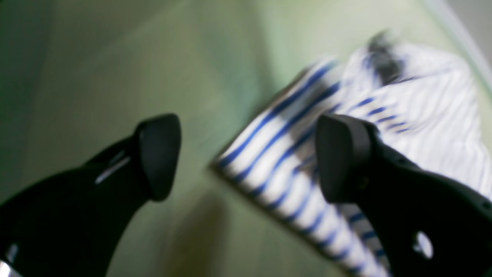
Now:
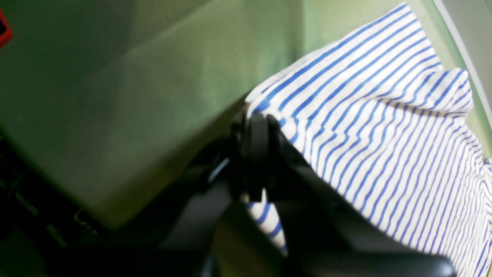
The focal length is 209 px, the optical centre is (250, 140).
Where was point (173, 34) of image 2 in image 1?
[96, 57]
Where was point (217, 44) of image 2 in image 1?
[158, 60]
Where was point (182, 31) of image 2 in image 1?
[108, 51]
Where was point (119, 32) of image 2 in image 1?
[20, 65]
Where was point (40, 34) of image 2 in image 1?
out of view
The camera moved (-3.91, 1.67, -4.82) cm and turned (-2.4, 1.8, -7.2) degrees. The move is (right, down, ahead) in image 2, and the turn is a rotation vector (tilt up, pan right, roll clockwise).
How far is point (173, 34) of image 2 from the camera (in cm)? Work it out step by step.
Match in image 1: (96, 57)
Lens distortion: small
Without the rotation = (96, 57) rotated by (2.4, -1.8, 7.2) degrees = (95, 25)
Shift in x = 95 − 173 = -78 px
Pixels from centre = 95 − 250 = -155 px
Depth = (focal length × move right − pixels from centre × move ahead) ÷ shift = (209 × (-3.91) − (-155) × (-4.82)) ÷ (-78) = (-817.19 − 747.1) ÷ (-78) = -1564.29 ÷ (-78) = 20.1 cm
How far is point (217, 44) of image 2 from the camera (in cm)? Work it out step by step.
Match in image 1: (158, 60)
Lens distortion: small
Without the rotation = (158, 60) rotated by (2.4, -1.8, 7.2) degrees = (160, 37)
Shift in x = 160 − 217 = -57 px
Pixels from centre = 160 − 250 = -90 px
Depth = (focal length × move right − pixels from centre × move ahead) ÷ shift = (209 × (-3.91) − (-90) × (-4.82)) ÷ (-57) = (-817.19 − 433.8) ÷ (-57) = -1250.99 ÷ (-57) = 21.9 cm
